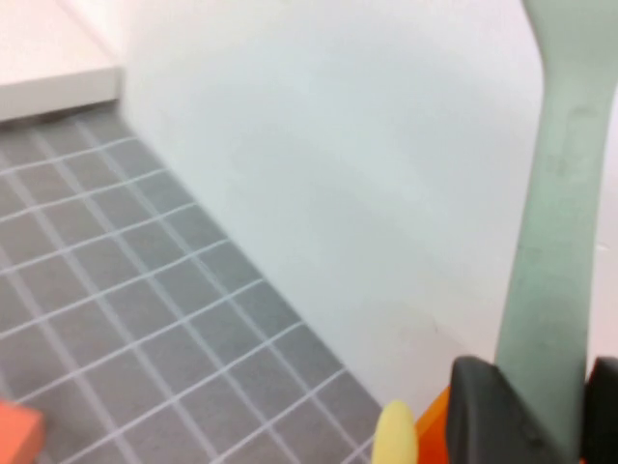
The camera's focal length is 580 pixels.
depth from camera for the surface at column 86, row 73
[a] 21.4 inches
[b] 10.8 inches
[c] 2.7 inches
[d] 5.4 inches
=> a
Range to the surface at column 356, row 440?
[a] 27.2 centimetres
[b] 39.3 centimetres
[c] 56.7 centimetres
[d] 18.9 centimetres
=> b
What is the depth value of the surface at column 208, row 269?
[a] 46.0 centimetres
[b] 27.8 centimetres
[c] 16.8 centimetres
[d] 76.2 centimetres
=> a
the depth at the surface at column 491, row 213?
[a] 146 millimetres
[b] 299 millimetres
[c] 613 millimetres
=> b
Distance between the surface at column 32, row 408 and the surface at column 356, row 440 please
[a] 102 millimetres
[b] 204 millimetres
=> b
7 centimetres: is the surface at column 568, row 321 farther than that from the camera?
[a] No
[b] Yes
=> b
